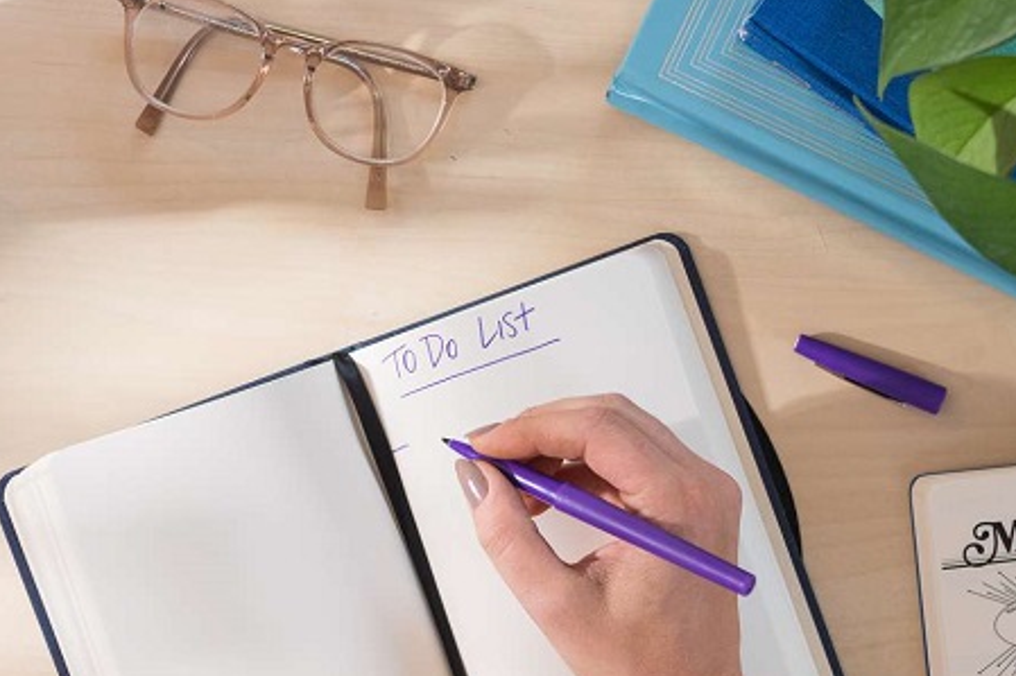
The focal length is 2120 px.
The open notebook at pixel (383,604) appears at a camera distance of 807 mm.
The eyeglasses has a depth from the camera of 826 mm.
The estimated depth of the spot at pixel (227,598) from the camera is 801 mm.
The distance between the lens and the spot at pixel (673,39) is 812 mm.
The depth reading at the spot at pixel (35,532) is 805 mm.
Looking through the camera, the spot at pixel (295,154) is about 826 mm away.
